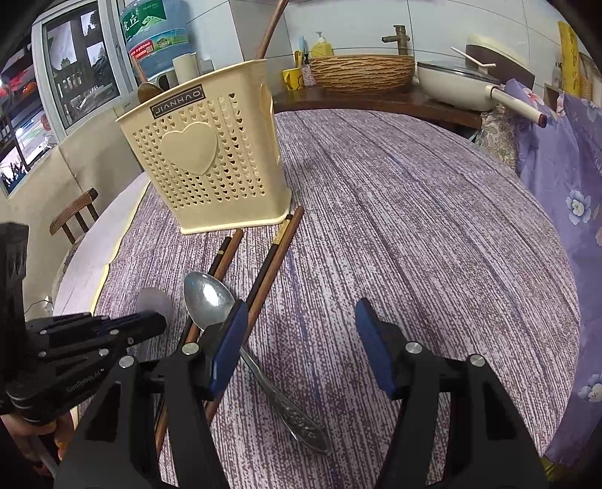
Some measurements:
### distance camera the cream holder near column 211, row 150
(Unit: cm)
Around 17.0cm.

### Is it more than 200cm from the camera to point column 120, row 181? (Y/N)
N

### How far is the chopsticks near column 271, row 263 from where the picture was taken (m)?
Somewhere near 0.189m.

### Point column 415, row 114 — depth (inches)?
20.4in, roughly.

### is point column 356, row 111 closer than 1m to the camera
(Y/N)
Y

